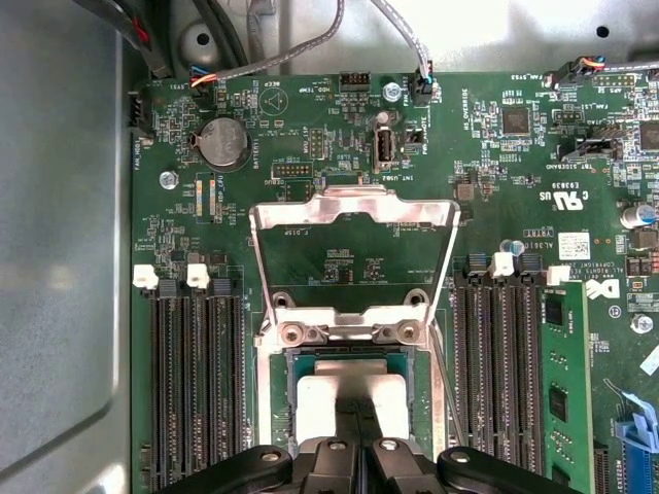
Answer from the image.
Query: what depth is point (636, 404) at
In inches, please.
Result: 6.4
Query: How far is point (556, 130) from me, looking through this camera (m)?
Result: 0.171
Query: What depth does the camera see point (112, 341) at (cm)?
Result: 16.0
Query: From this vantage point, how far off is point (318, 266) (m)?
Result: 0.169
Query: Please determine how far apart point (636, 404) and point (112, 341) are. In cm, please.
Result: 21.2
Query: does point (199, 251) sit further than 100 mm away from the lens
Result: Yes.
